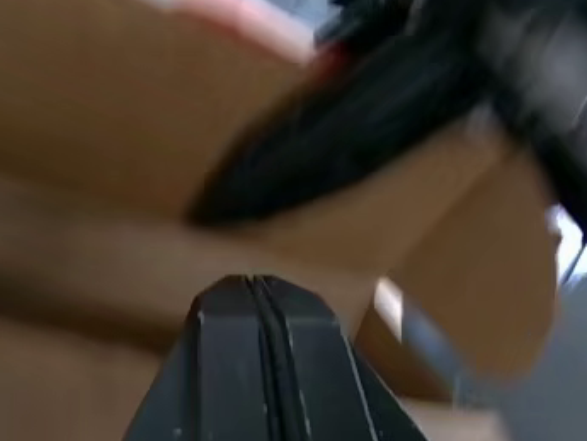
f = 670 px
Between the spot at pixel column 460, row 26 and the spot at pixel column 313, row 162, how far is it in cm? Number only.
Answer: 4.0
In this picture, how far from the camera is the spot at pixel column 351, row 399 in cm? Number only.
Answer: 6.6
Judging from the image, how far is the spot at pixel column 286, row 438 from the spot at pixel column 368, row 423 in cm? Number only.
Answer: 0.8
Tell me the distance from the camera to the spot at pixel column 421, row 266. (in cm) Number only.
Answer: 23.2
